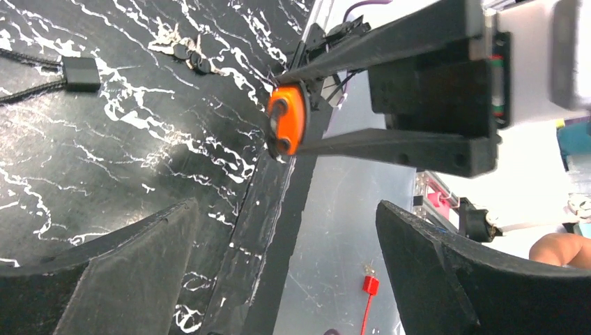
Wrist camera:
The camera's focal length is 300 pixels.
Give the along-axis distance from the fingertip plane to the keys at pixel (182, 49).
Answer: 0.314 metres
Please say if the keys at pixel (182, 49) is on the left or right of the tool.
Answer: left
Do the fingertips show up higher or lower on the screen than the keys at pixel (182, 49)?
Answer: lower
